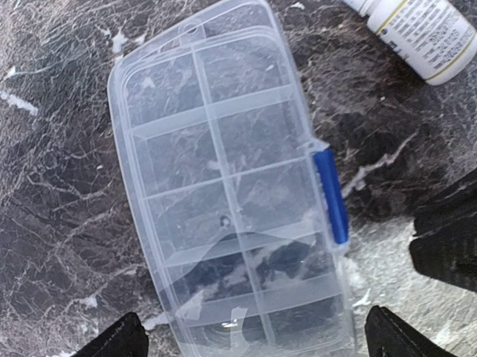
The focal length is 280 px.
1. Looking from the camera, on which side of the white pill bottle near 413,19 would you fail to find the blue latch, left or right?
Right
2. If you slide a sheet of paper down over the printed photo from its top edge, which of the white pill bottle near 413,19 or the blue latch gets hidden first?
The white pill bottle
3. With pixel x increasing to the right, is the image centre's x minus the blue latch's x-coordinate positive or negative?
Negative
